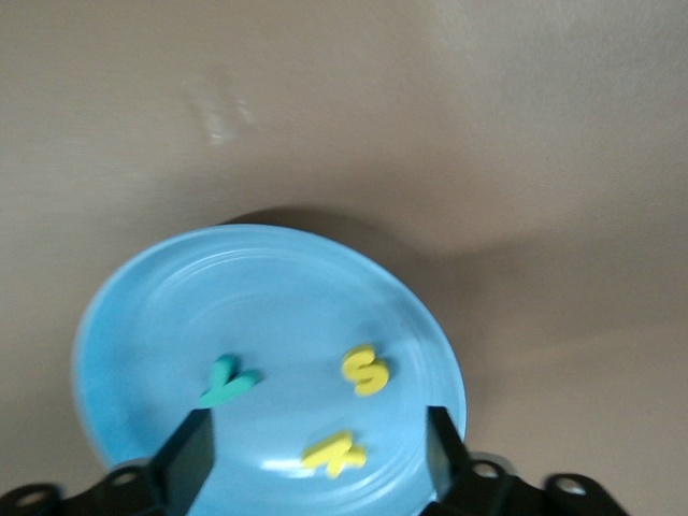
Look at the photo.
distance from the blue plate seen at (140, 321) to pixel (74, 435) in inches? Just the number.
4.3
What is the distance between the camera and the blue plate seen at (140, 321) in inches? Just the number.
8.4
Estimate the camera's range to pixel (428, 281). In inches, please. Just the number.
7.9
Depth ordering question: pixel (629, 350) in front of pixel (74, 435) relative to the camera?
Yes.
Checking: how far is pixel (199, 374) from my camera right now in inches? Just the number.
8.9
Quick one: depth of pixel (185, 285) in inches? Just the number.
8.1
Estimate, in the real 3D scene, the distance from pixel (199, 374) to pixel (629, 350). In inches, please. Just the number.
8.7
